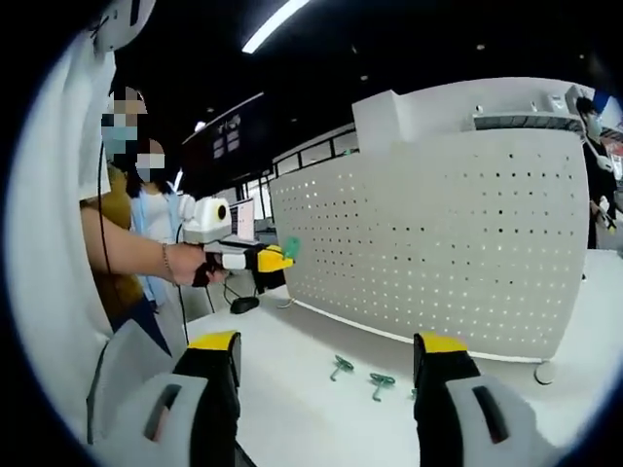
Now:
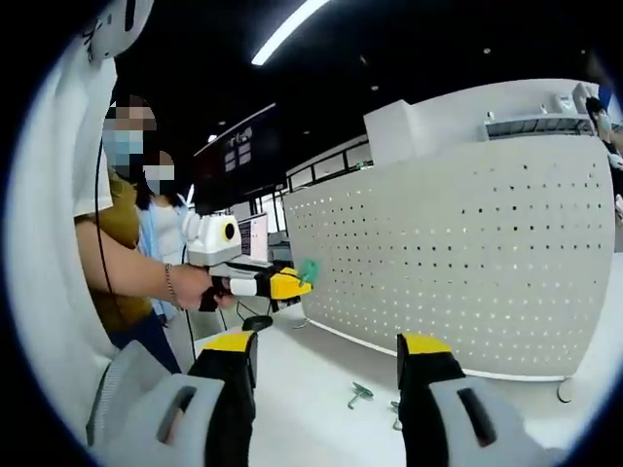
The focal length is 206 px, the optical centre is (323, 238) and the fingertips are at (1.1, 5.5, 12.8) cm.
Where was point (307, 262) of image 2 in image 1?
[289, 240]
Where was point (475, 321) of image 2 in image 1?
[462, 300]
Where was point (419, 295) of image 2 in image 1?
[407, 274]
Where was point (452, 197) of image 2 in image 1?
[437, 183]
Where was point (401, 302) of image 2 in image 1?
[389, 281]
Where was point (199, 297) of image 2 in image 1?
[192, 273]
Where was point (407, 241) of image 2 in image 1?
[392, 223]
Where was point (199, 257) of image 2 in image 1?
[194, 235]
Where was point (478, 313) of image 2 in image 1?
[465, 293]
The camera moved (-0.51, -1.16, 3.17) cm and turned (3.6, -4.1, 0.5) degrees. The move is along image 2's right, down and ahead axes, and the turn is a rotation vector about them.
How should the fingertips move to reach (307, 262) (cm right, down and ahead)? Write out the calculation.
In image 1: (289, 240)
Lens distortion: small
With the camera's turn undone = (289, 240) rotated by (-3.6, 4.1, -0.5) degrees = (304, 253)
Shift in y = 253 − 262 = -9 px, too small to triangulate
Depth ≈ 25.4 cm
Right of the camera = (x − centre x) × depth ÷ focal length = (307 − 323) × 25.4 ÷ 206 = -2.0 cm
Down from the camera = (y − centre y) × depth ÷ focal length = (262 − 238) × 25.4 ÷ 206 = 3.0 cm
Offset = (right, down, depth) − fingertips = (-2.0, 3.0, 25.4) − (1.1, 5.5, 12.8) = (-3.1, -2.5, 12.6) cm
Between the fingers? no
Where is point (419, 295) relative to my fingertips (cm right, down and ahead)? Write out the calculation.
In image 1: (407, 274)
Lens distortion: small
With the camera's turn undone = (407, 274) rotated by (-3.6, 4.1, -0.5) degrees = (426, 288)
Shift in x = 426 − 419 = 7 px, too small to triangulate
Depth ≈ 30.9 cm
Right of the camera ≈ 16.0 cm
Down from the camera ≈ 9.5 cm
Offset = (right, down, depth) − fingertips = (16.0, 9.5, 30.9) − (1.1, 5.5, 12.8) = (14.9, 4.0, 18.1) cm
Between the fingers? no
